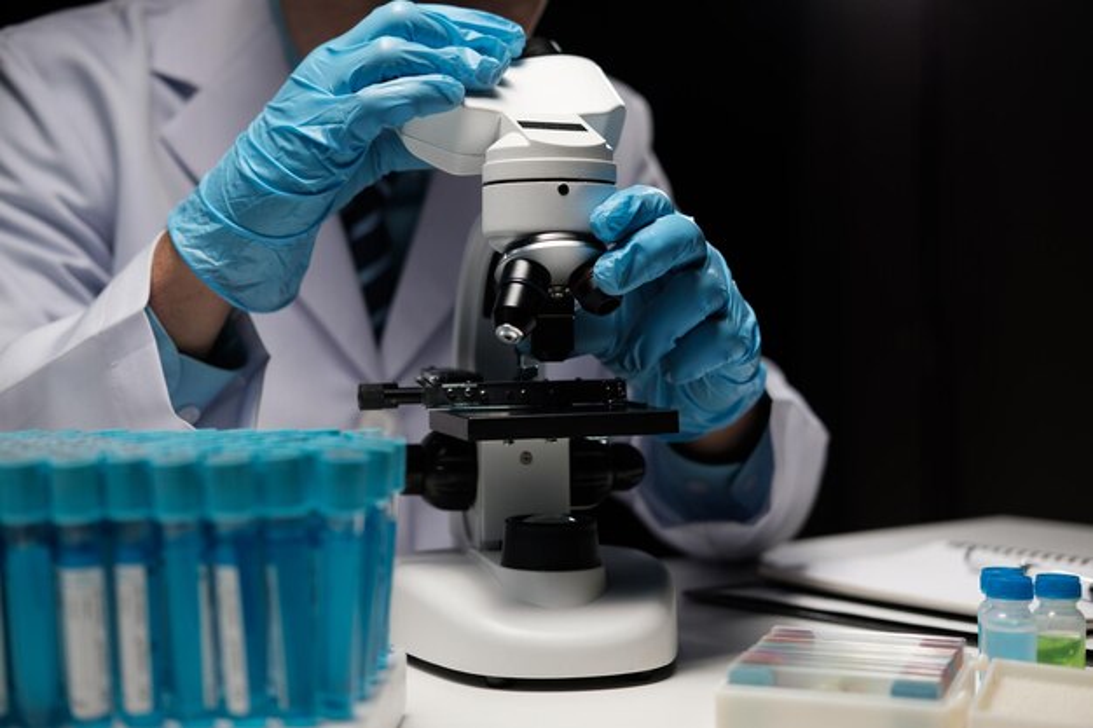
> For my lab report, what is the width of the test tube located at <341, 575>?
It's about 1.7 centimetres across.
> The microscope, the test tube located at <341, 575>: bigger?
Looks like the microscope.
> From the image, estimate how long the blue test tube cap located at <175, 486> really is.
About 3.0 centimetres.
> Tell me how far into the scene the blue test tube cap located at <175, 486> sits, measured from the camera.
The blue test tube cap located at <175, 486> sits about 76.9 centimetres away.
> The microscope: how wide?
Approximately 16.1 centimetres.
